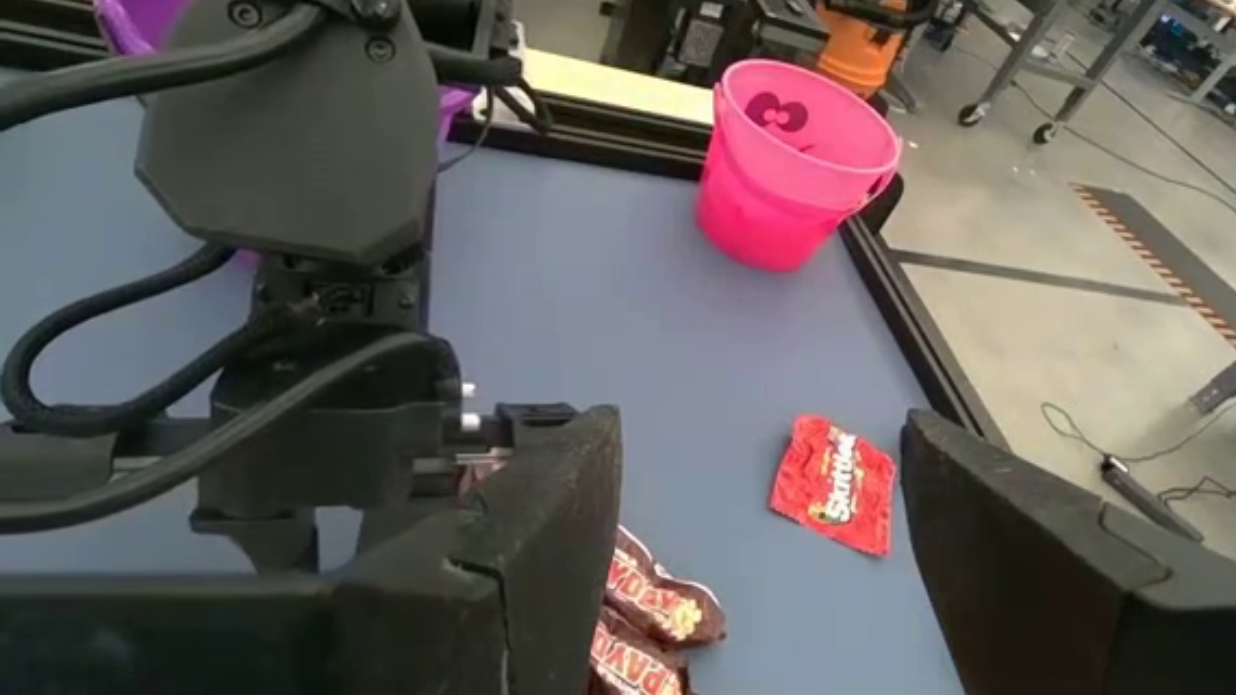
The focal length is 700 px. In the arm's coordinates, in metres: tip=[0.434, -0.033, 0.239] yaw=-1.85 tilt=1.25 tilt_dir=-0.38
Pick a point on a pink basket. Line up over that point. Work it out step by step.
Pink basket: at (798, 172)
Going straight down, the gripper lands: below the image
Error right in the image ~ 0.097 m
Error up in the image ~ 0.364 m
Image right, in the arm's axes = (cos(yaw), sin(yaw)) = (cos(-1.85), sin(-1.85)) = (-0.276, -0.961)
Image up, in the arm's axes = (-sin(yaw), cos(yaw)) = (0.961, -0.276)
Move = error right * image right + error up * image up = 0.097 * (-0.276, -0.961) + 0.364 * (0.961, -0.276) = (0.323, -0.194) m
Goal = tip + move = (0.434, -0.033) + (0.323, -0.194) = (0.757, -0.227) m
Length of the move = sqrt(0.323**2 + (-0.194)**2) = 0.377 m
Lined up already (within 0.02 m)? 0.377 >= 0.02, so no
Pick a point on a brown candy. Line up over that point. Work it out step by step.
Brown candy: at (667, 607)
Going straight down, the gripper lands: below the image
Error right in the image ~ 0.040 m
Error up in the image ~ 0.086 m
Image right, in the arm's axes = (cos(yaw), sin(yaw)) = (cos(-1.85), sin(-1.85)) = (-0.276, -0.961)
Image up, in the arm's axes = (-sin(yaw), cos(yaw)) = (0.961, -0.276)
Move = error right * image right + error up * image up = 0.040 * (-0.276, -0.961) + 0.086 * (0.961, -0.276) = (0.072, -0.062) m
Goal = tip + move = (0.434, -0.033) + (0.072, -0.062) = (0.506, -0.095) m
Length of the move = sqrt(0.072**2 + (-0.062)**2) = 0.095 m
Lined up already (within 0.02 m)? 0.095 >= 0.02, so no
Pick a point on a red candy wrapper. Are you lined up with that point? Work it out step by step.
Red candy wrapper: at (833, 489)
Going straight down, the gripper lands: below the image
Error right in the image ~ 0.142 m
Error up in the image ~ 0.183 m
Image right, in the arm's axes = (cos(yaw), sin(yaw)) = (cos(-1.85), sin(-1.85)) = (-0.276, -0.961)
Image up, in the arm's axes = (-sin(yaw), cos(yaw)) = (0.961, -0.276)
Move = error right * image right + error up * image up = 0.142 * (-0.276, -0.961) + 0.183 * (0.961, -0.276) = (0.137, -0.187) m
Goal = tip + move = (0.434, -0.033) + (0.137, -0.187) = (0.571, -0.220) m
Length of the move = sqrt(0.137**2 + (-0.187)**2) = 0.232 m
Lined up (within 0.02 m)? 0.232 >= 0.02, so no
